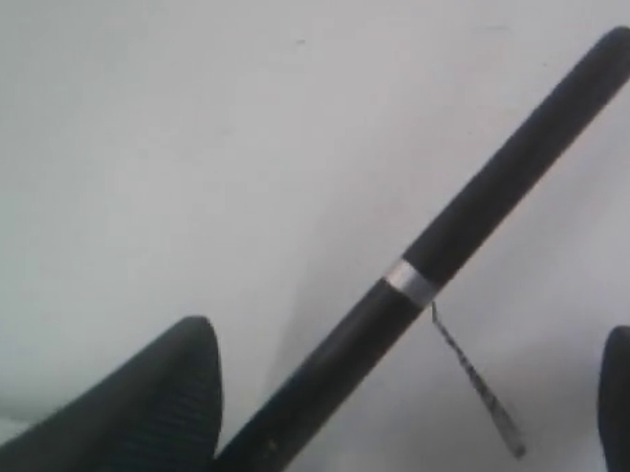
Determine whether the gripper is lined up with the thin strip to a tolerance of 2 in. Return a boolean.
True
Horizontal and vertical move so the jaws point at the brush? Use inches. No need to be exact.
0 in right and 1 in up
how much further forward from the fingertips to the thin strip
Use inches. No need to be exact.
1 in
